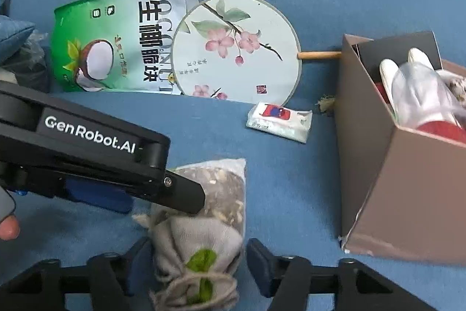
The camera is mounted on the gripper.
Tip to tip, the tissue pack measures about 75 millimeters.
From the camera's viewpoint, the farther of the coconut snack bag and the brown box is the coconut snack bag.
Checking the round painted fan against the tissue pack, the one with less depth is the tissue pack.
